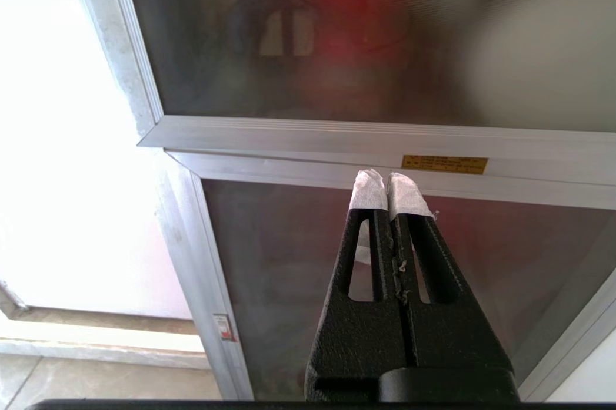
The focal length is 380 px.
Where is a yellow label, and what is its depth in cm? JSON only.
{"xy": [443, 164], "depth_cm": 40.2}
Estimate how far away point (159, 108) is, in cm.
39.7
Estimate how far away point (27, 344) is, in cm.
111.1
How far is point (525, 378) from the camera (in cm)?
72.4
